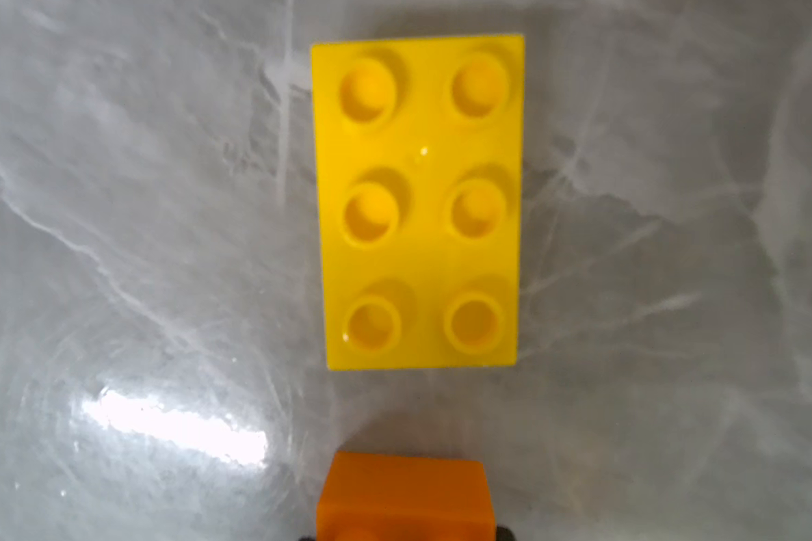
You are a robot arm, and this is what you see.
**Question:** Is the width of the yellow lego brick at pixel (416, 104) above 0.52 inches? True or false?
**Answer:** true

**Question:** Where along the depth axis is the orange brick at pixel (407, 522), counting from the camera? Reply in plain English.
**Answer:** Relative to the camera, the orange brick at pixel (407, 522) sits at a depth of 3.2 inches.

